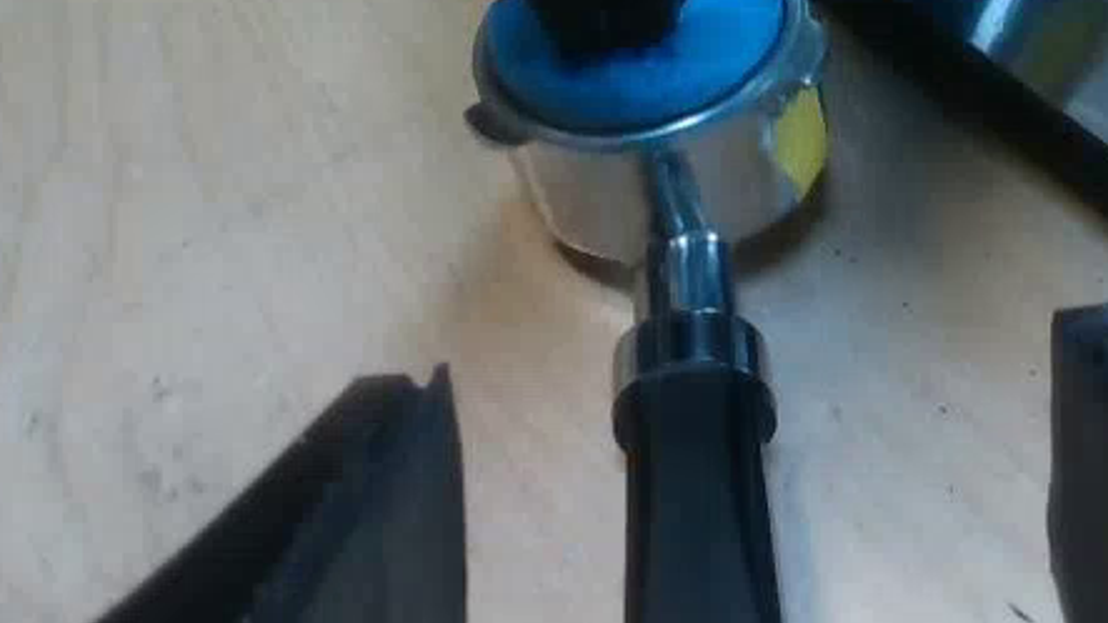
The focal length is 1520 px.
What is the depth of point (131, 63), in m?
0.31
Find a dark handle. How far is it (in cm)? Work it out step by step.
Location: (694, 426)
Opposite edges: (628, 526), (768, 523)
Apparent size = √((768 - 628)² + (526 - 523)²) = 140 px
True size ≈ 2.0 cm
Depth = focal length · true size / apparent size = 1520 · 2.0 / 140 = 21.7 cm
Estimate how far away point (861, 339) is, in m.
0.27
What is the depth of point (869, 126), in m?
0.31
